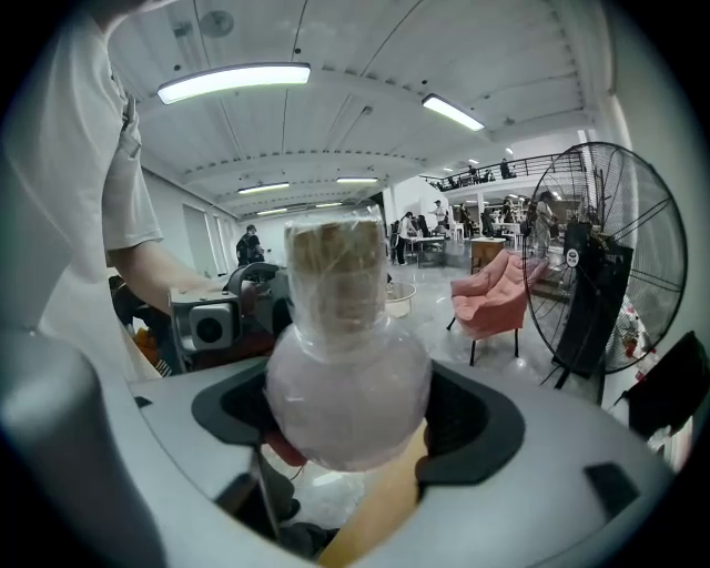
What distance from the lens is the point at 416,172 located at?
14.639ft

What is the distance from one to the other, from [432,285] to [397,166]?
142.39 inches

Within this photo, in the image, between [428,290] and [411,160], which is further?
[411,160]

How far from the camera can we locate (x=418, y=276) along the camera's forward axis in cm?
404.0

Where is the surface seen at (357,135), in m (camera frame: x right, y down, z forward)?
(0.084, -2.709, 2.546)

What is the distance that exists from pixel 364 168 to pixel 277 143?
8.610ft

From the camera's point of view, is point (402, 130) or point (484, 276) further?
point (402, 130)

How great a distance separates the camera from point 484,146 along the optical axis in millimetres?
2586

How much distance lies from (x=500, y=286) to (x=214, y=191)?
610.8 centimetres

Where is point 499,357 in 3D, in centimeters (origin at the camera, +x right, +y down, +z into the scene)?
(139.8, 72.9, 121.9)

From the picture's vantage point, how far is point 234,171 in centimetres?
257.9

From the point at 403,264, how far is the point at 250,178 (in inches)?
205.99

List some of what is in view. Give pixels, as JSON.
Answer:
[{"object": "container", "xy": [346, 383]}]

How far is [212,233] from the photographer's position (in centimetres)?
437.6

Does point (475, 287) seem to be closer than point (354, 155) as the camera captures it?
Yes

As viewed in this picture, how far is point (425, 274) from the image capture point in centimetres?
416.9

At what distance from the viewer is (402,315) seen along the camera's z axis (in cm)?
196.1

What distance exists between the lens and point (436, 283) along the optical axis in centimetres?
343.1
